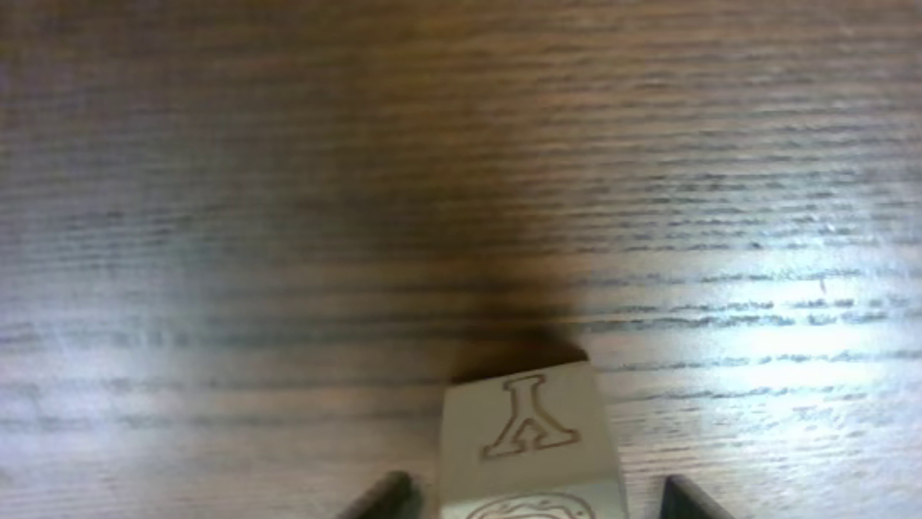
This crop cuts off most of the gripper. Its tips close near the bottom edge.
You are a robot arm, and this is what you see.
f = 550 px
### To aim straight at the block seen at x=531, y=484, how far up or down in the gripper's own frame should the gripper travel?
0.3 inches up

